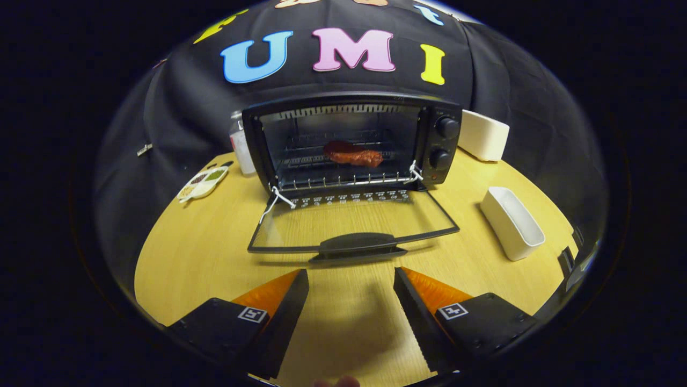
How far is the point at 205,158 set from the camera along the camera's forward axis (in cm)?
59.4

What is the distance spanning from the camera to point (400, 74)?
1.859ft

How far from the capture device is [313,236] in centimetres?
23.9

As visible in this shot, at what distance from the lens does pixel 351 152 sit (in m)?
0.28

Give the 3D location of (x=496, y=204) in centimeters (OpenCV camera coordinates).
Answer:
(24.8, 0.7, 21.6)

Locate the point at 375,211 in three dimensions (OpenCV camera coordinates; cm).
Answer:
(4.4, 2.0, 28.1)

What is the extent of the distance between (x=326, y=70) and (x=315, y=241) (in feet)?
2.38

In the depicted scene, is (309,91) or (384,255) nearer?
(384,255)

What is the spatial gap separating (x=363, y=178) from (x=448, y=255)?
19.0 cm

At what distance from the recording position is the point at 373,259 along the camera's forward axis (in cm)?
19.2

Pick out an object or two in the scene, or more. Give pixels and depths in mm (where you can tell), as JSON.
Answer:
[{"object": "light wooden table", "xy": [198, 258]}, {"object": "small sectioned dish", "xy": [202, 183], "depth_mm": 360}, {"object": "glass oven door", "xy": [351, 221]}, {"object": "black toaster oven", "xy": [354, 141]}, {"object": "white rectangular dish", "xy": [511, 222]}]

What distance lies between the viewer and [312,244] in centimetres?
22.6

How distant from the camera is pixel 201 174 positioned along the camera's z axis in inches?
16.58

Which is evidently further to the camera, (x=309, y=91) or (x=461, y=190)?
(x=309, y=91)

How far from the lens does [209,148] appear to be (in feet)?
1.89

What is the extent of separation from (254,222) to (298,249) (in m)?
0.14

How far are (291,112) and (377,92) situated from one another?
0.400 feet

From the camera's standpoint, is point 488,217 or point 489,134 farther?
point 489,134
